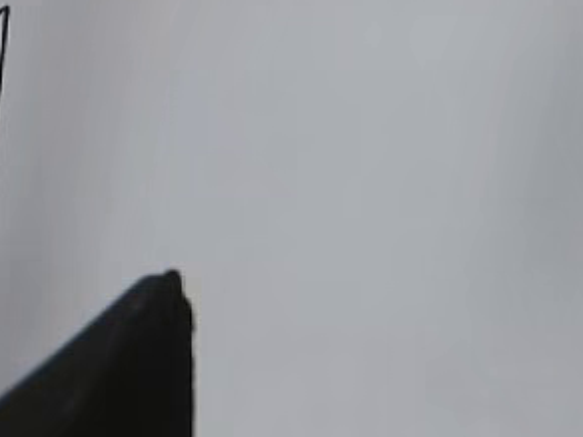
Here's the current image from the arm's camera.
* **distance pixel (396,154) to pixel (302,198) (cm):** 5.0
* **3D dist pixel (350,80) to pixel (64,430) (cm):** 40.3
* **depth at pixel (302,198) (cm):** 47.7
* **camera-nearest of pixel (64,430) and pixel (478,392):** pixel (64,430)
